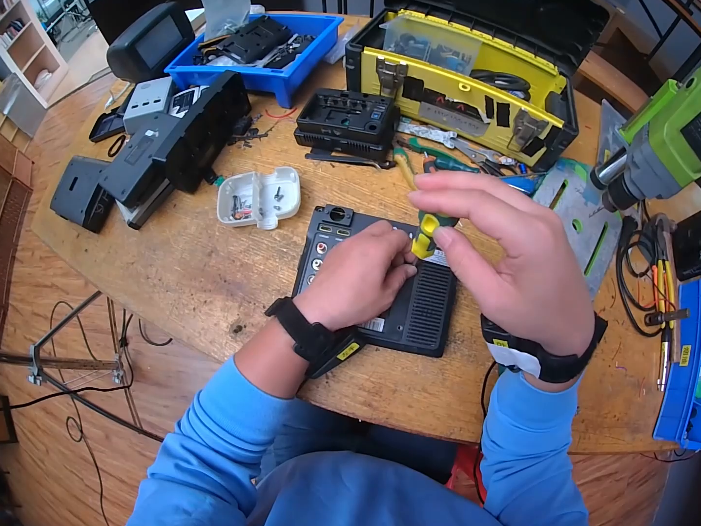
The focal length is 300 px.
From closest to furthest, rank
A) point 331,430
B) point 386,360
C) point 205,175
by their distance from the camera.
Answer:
point 386,360, point 205,175, point 331,430

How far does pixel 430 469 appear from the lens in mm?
508

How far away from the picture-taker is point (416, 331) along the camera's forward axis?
0.330 m

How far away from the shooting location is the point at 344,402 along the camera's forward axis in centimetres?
34.3

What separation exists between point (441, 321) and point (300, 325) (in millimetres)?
167

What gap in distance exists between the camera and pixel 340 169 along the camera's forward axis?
1.406 feet

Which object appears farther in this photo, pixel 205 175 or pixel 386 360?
pixel 205 175

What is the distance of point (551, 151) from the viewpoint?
354 millimetres

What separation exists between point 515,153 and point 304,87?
37.9 centimetres

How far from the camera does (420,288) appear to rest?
34.0 centimetres

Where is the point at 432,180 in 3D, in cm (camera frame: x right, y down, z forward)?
(5.6, -5.6, 19.5)

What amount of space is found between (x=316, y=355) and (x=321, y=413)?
309 millimetres

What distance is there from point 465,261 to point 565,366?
112 mm

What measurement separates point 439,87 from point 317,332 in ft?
1.178

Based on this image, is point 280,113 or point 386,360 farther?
point 280,113

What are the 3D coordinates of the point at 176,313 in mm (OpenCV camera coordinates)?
(-255, 72, 379)

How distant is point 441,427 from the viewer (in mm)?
328

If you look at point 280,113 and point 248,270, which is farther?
point 280,113

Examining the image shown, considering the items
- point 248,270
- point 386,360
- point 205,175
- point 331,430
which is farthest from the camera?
point 331,430

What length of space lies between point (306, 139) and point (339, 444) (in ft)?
1.785

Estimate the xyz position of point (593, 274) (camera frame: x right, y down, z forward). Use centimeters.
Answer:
(35.9, 1.5, 33.9)

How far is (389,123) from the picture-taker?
1.318ft

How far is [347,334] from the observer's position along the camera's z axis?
0.949 ft
